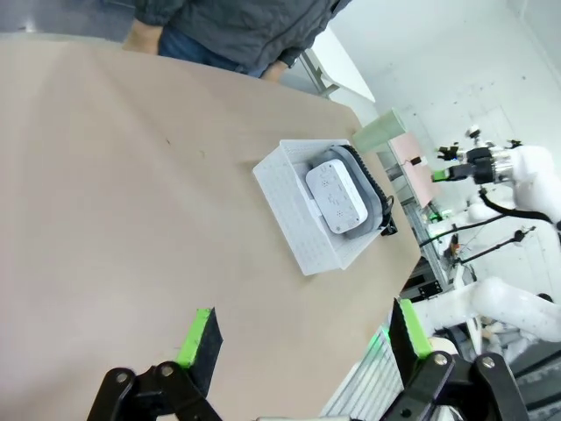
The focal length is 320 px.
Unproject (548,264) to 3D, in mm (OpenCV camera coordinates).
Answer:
(2641, 484, 2303)

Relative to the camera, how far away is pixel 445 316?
87.6 cm

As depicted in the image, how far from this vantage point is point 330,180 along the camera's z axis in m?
0.59

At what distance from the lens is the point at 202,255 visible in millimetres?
369

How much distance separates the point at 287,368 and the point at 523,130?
285.0cm

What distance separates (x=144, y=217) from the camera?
0.33 m

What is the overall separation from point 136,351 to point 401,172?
2.14m

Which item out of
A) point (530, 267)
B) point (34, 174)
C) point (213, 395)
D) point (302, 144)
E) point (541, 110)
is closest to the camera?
point (34, 174)

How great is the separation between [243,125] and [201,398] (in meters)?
0.51

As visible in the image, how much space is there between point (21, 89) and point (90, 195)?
15.8cm

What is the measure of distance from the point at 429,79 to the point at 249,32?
244.7 cm

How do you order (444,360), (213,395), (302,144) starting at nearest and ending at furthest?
(444,360), (213,395), (302,144)

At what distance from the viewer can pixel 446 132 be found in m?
2.53

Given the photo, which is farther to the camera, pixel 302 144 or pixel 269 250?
pixel 302 144

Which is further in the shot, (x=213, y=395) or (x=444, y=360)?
(x=213, y=395)

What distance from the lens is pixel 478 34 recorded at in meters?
2.03

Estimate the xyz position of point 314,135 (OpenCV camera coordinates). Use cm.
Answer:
(8.2, -19.1, 74.5)

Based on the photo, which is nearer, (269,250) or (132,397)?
(132,397)

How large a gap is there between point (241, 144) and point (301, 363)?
13.91 inches

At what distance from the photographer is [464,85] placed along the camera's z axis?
229.0cm

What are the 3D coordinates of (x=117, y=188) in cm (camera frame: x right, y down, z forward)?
(-17.9, -3.0, 31.6)

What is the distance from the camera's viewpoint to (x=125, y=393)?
8.1 cm

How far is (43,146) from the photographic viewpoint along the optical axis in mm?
260
